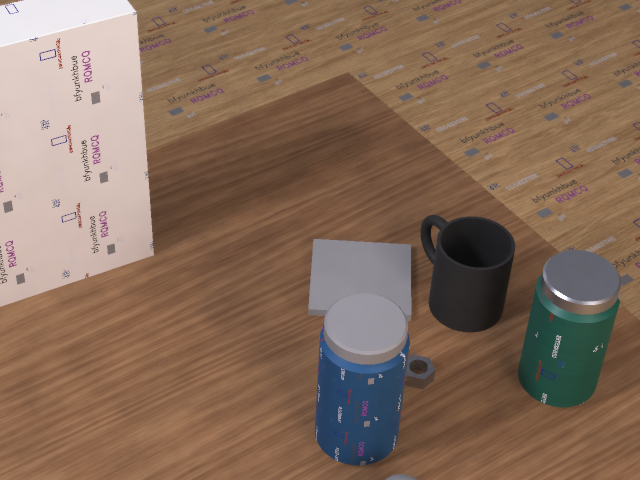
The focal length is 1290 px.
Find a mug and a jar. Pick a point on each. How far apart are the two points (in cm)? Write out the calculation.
Mug: pixel (463, 285), depth: about 113.3 cm
Jar: pixel (361, 378), depth: about 97.7 cm
Difference across the image: about 11.5 cm
Depth difference = 113.3 - 97.7 = 15.6 cm
Straight-line distance = sqrt(difference across the image^2 + depth difference^2) = sqrt(11.5^2 + 15.6^2) = 19.4 cm
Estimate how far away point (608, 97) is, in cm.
245.4
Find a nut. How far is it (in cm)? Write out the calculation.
Position in the image: (421, 366)
Edges: (418, 388), (422, 356)
Apparent span = sqrt((422 - 418)^2 + (388 - 356)^2) = 32 px
Real span: about 2.9 cm
Distance from the camera = focal length * real span / apparent span = 1290 * 2.9 / 32 = 116.9 cm
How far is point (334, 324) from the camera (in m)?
0.981
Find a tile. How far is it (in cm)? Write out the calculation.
Position in the image: (359, 273)
Edges: (311, 277), (410, 282)
Apparent span = sqrt((410 - 311)^2 + (282 - 277)^2) = 99 px
Real span: about 9.3 cm
Distance from the camera = focal length * real span / apparent span = 1290 * 9.3 / 99 = 121.2 cm
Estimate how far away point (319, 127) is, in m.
1.381
